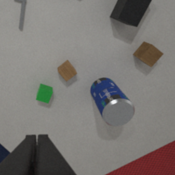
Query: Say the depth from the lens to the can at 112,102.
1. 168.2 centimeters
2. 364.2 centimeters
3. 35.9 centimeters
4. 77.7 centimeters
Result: 3
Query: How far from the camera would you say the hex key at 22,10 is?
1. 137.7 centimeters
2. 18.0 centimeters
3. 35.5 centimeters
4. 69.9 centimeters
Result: 3
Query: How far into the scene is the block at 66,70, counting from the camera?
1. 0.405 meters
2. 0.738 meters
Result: 1
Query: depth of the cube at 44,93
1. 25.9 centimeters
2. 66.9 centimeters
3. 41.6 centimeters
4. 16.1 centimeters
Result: 3
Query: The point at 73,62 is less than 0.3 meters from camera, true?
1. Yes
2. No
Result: 2
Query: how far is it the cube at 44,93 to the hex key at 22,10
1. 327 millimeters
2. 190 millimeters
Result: 2
